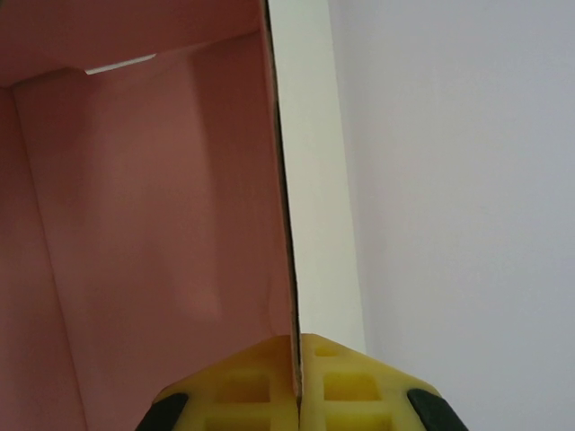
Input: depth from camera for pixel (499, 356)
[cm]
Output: 42.4 centimetres
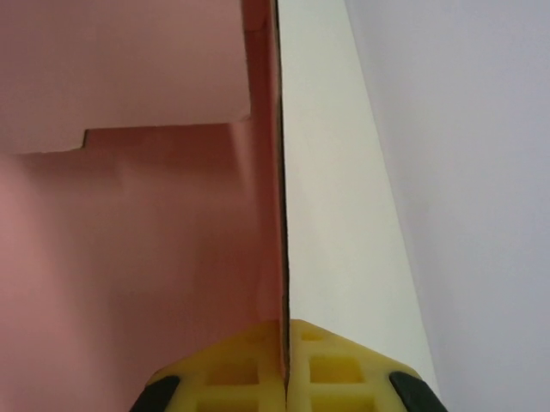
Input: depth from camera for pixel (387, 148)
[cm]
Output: 44.4 centimetres
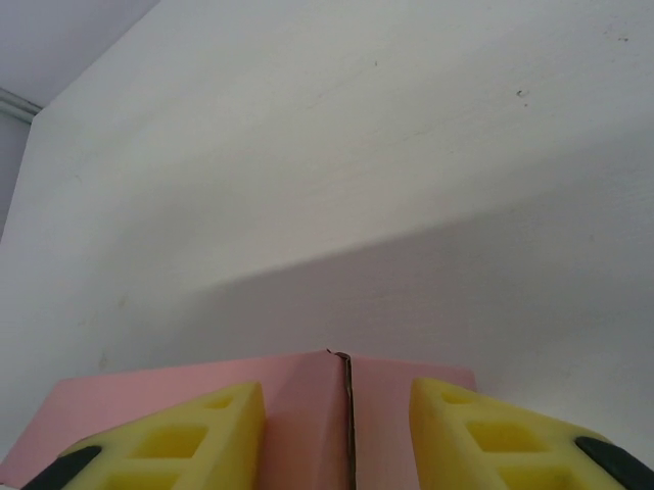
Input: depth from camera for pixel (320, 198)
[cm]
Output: 24.5 centimetres
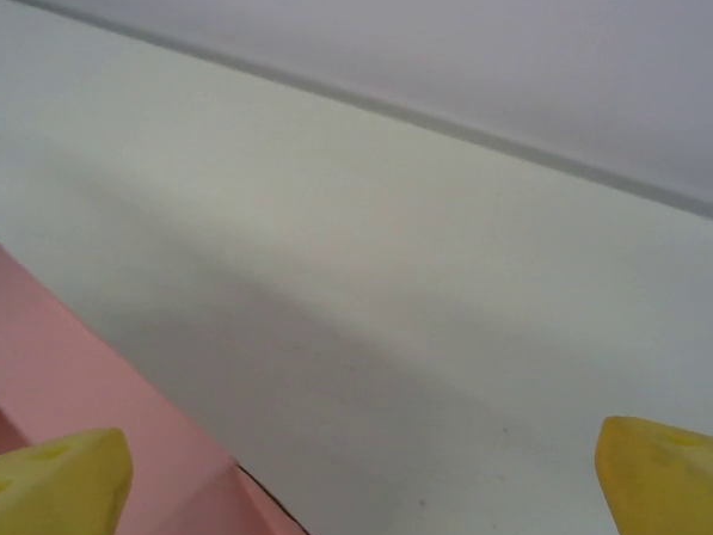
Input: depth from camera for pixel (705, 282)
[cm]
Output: 38.5 centimetres
